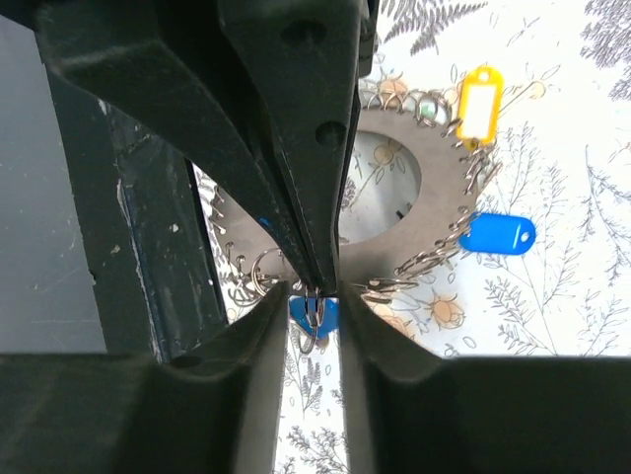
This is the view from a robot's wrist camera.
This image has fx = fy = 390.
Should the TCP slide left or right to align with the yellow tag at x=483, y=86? right
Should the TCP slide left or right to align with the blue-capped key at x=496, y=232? right
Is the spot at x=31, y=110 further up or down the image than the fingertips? Up
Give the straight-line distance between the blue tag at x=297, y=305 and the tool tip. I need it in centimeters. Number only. 1.6
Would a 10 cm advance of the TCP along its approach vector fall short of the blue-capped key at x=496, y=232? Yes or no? No
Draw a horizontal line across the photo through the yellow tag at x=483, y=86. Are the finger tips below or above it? Below
